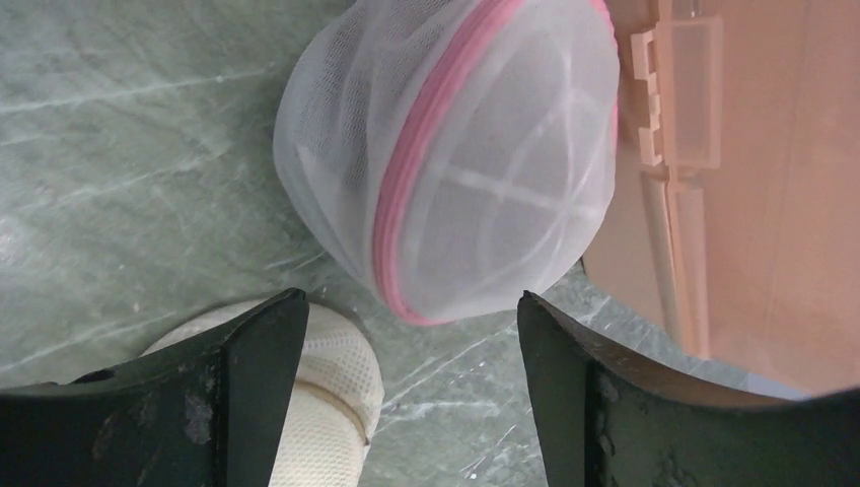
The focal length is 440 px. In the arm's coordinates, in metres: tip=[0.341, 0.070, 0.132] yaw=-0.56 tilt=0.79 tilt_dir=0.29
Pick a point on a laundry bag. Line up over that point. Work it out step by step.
Laundry bag: at (446, 124)
Where the gripper would land: (396, 287)
Offset right in the image ≈ 0.007 m
Offset up in the image ≈ 0.057 m
Image right, in the arm's axes = (cos(yaw), sin(yaw)) = (cos(-0.56), sin(-0.56)) = (0.847, -0.531)
Image up, in the arm's axes = (-sin(yaw), cos(yaw)) = (0.531, 0.847)
Move = offset right × image right + offset up × image up = 0.007 × (0.847, -0.531) + 0.057 × (0.531, 0.847) = (0.036, 0.045) m
Target = tip + move = (0.341, 0.070) + (0.036, 0.045) = (0.377, 0.115) m
Length of the move = √(0.036² + 0.045²) = 0.058 m
Already lined up (within 0.02 m)? 0.058 ≥ 0.02, so no
